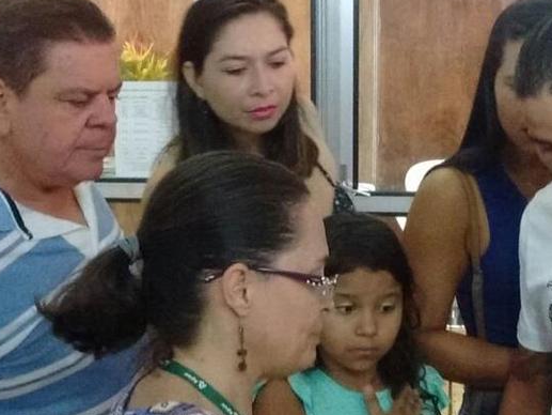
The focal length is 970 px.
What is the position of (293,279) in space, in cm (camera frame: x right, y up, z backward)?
(2, -8, -103)

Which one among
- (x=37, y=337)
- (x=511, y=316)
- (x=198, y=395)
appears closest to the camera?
(x=198, y=395)

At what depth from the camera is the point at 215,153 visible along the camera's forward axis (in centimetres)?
108

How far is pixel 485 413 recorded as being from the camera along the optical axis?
1629 mm

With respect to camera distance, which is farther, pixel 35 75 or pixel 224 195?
pixel 35 75

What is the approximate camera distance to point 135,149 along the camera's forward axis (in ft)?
12.2

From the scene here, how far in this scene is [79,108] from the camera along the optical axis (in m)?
1.31

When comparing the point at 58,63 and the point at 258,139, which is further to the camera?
the point at 258,139

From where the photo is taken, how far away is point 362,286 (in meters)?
1.56

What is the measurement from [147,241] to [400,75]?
2559mm

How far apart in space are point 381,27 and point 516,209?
2016 millimetres

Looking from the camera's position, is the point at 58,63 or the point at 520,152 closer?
the point at 58,63

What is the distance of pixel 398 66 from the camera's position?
350cm

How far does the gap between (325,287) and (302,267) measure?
0.05m

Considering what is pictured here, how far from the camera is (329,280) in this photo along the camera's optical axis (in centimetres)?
110

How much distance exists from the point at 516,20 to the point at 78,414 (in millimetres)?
920

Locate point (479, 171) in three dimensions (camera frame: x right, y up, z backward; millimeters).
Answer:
(345, 61, -1618)

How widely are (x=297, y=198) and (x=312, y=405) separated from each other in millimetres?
578

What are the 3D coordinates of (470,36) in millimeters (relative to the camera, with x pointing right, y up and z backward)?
(699, 613, -3462)

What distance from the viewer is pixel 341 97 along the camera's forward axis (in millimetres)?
3513

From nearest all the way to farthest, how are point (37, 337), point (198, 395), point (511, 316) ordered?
point (198, 395)
point (37, 337)
point (511, 316)

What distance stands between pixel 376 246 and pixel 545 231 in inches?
13.1

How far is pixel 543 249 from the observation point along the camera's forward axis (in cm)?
130
